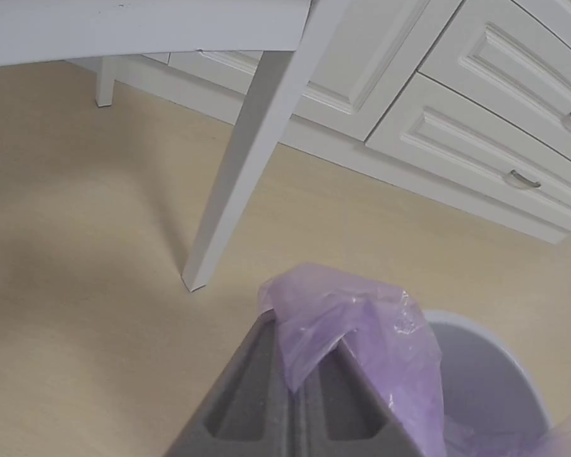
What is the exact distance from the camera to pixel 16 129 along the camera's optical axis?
0.42 meters

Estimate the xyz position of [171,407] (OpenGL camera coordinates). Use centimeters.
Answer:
(-12.5, -20.4, -34.8)

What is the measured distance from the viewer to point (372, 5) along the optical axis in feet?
1.30

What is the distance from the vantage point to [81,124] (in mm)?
485

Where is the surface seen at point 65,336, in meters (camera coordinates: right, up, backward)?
(-0.247, -0.135, -0.337)

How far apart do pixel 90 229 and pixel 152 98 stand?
0.995 feet

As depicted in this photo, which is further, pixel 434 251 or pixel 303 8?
pixel 434 251

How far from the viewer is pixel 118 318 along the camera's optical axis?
14.72 inches

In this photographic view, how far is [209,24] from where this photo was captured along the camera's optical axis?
4.58 inches

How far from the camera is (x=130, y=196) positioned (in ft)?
1.51

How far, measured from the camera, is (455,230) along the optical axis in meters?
0.72

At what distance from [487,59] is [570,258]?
845 millimetres

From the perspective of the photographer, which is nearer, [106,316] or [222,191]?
[222,191]

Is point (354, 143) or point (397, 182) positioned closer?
point (354, 143)

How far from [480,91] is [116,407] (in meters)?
0.70

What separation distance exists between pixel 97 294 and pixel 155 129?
308mm

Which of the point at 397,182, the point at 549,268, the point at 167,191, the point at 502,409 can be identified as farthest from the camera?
the point at 549,268

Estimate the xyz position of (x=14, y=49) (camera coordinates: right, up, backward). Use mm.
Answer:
(-88, 51, -76)

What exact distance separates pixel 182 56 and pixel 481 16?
50.2 cm

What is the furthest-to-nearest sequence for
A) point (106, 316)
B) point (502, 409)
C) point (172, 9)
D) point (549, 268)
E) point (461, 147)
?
point (549, 268) → point (461, 147) → point (106, 316) → point (502, 409) → point (172, 9)

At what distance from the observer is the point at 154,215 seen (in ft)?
1.52

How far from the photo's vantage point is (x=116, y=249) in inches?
16.34

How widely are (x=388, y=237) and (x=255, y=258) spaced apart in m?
0.27
